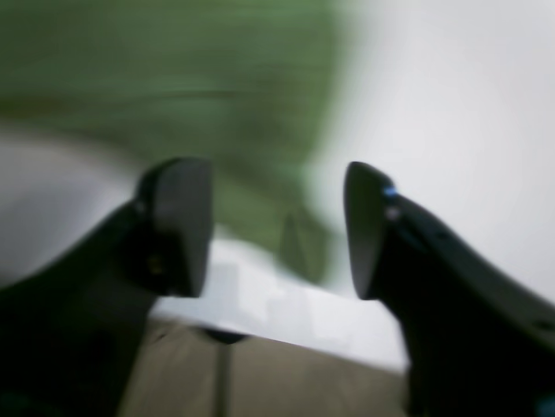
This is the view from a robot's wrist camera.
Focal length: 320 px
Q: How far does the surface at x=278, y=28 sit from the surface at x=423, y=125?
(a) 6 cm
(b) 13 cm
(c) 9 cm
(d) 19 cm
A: b
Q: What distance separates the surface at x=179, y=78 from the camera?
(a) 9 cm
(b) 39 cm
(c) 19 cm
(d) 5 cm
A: c
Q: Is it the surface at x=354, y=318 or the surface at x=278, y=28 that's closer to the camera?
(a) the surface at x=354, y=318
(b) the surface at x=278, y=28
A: b
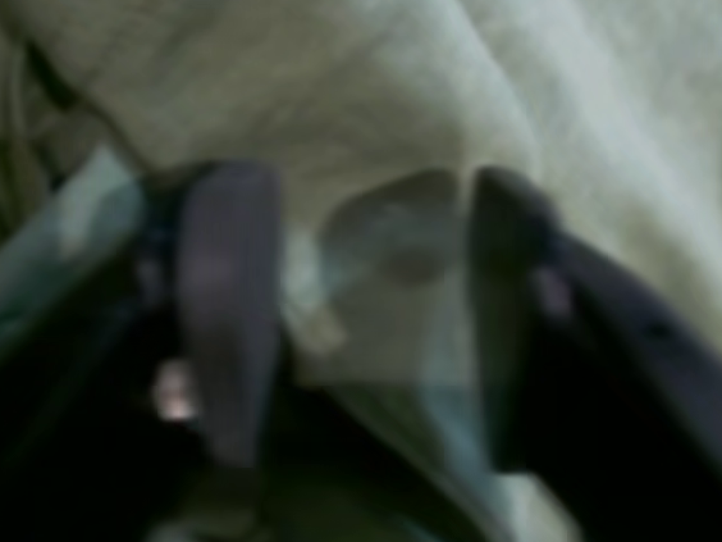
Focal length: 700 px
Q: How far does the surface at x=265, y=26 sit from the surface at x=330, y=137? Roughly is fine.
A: 2 cm.
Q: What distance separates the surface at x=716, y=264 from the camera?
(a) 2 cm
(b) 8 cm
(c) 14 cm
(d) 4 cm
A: c
